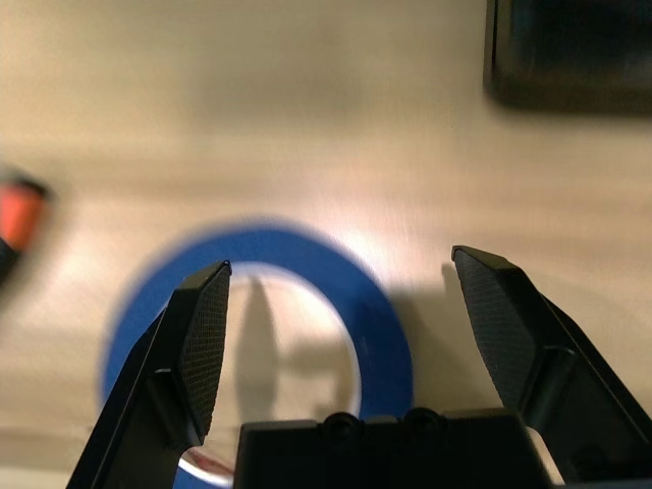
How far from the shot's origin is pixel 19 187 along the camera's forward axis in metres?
0.192

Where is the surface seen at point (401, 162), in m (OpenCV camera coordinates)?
(0.038, -0.038, 0.187)

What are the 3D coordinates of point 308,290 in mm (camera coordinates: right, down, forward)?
(-6, 21, 181)

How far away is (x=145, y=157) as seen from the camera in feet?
0.631

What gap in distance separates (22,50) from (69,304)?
5.17 inches

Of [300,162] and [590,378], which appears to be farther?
[300,162]

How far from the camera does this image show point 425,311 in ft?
0.577

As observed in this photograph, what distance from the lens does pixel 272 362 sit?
17.7 centimetres

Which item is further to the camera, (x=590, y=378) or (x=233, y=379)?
(x=233, y=379)

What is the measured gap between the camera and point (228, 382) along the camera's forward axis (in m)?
0.178

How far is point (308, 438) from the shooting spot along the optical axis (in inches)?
2.56

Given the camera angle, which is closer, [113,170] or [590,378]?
[590,378]

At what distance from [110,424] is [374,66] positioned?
18.3 centimetres

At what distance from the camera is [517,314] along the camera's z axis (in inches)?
3.53

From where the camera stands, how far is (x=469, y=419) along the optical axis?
2.63 inches

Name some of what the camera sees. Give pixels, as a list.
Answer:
- blue tape ring (377, 296)

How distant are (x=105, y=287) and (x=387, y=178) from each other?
0.140m
